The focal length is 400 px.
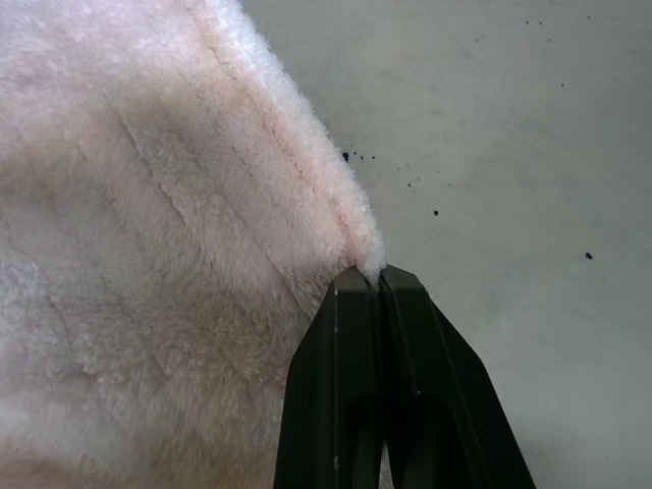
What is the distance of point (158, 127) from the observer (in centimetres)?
10.3

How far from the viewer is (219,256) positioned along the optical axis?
0.093 meters

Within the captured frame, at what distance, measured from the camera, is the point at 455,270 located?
118 mm

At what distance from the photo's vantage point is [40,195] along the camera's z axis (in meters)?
0.095

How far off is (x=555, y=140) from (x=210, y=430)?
5.32 inches

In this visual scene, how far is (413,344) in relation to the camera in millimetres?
66

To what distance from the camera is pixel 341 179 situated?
100 mm

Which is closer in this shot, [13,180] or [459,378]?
[459,378]

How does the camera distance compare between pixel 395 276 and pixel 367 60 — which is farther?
pixel 367 60

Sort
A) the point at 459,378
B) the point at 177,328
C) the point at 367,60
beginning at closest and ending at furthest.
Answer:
the point at 459,378 → the point at 177,328 → the point at 367,60

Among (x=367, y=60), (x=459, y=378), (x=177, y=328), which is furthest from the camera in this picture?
(x=367, y=60)

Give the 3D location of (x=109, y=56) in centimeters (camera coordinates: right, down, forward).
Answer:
(-5.8, -5.1, 10.7)

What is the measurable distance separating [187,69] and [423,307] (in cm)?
8.8

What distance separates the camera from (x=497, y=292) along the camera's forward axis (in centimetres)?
11.9

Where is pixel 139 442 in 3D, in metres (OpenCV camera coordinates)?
(-0.037, 0.039, 0.079)

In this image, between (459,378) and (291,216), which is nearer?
(459,378)

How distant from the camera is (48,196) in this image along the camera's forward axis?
0.095m

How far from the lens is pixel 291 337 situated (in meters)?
0.090

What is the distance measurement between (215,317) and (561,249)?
0.105m

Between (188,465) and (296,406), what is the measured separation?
0.114 feet

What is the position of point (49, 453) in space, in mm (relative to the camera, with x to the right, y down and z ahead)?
(-54, 40, 77)

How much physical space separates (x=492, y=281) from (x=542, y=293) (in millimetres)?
16

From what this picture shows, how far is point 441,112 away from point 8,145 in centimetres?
12.3
